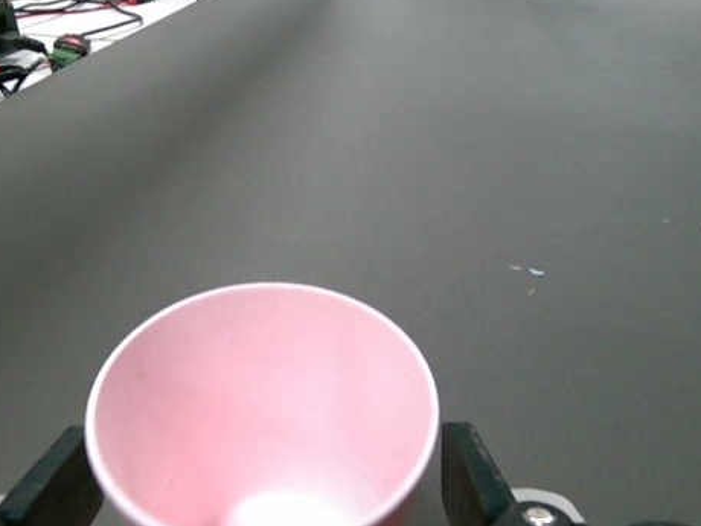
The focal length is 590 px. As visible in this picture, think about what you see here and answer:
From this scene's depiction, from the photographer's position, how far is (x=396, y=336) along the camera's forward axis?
0.142 metres

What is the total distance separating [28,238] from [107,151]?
0.391 ft

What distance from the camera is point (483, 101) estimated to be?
54.1 centimetres

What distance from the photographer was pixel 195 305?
5.83 inches

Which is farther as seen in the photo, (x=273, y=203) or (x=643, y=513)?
(x=273, y=203)

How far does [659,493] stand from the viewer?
0.210 meters

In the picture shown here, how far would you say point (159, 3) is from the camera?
88.2 cm

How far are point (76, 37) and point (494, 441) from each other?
25.52 inches

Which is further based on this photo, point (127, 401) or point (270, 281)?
point (270, 281)

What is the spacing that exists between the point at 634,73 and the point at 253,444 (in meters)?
0.617

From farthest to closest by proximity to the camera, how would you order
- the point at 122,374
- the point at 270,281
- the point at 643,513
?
the point at 270,281 > the point at 643,513 > the point at 122,374

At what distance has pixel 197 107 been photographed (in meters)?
0.499

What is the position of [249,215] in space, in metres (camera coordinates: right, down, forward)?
(-0.061, -0.028, 0.351)

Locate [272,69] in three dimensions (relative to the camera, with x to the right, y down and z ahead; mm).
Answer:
(-82, -200, 600)

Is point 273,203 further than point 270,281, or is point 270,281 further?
point 273,203

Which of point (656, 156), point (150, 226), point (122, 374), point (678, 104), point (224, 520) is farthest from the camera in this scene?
point (678, 104)

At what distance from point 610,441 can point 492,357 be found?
0.055 m

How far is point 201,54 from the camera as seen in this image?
63.5cm

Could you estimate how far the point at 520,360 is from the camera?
0.261 m

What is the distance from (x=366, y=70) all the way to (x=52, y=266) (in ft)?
1.329

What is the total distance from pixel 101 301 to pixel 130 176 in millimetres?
136

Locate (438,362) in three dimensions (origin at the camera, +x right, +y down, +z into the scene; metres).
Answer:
(0.037, 0.042, 0.257)

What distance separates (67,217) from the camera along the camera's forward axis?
0.339m
